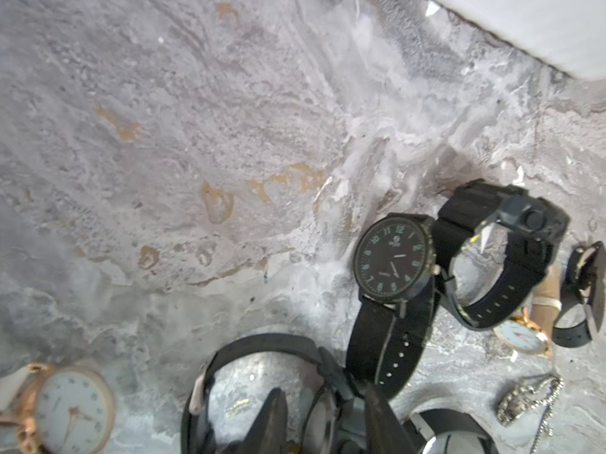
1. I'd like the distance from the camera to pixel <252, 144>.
~128 mm
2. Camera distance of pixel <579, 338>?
~185 mm
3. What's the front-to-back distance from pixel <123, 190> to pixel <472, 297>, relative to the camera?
~64 mm
